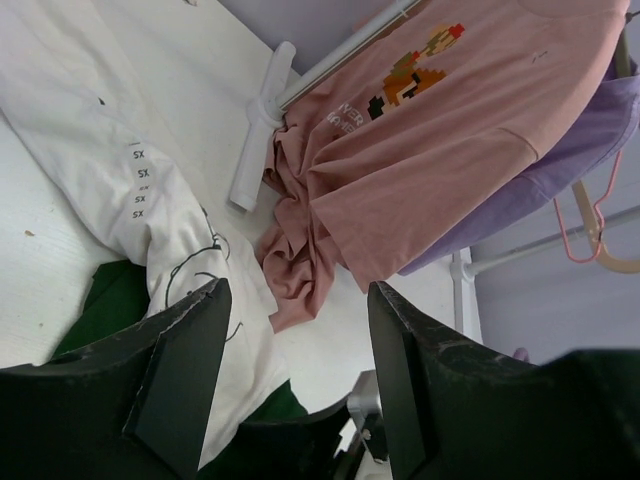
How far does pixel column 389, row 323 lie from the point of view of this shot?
104 millimetres.
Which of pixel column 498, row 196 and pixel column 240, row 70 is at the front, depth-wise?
Pixel column 498, row 196.
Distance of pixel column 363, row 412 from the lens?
243 millimetres.
